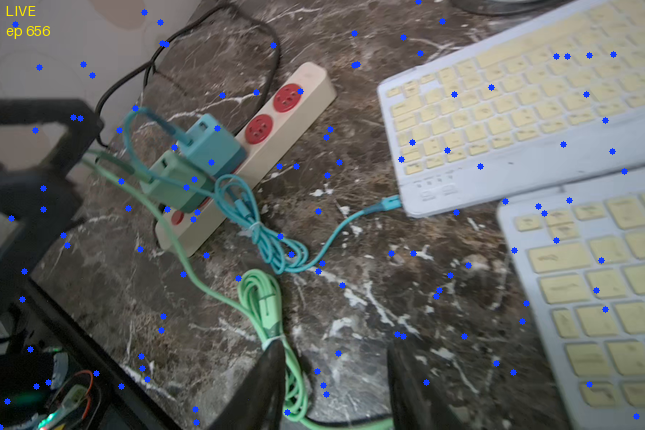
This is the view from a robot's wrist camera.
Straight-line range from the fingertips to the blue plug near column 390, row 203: 0.13 meters.
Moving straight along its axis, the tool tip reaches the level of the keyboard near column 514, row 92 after 0.16 meters.
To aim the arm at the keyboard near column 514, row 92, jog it 0.15 meters to the right and 0.08 meters up.
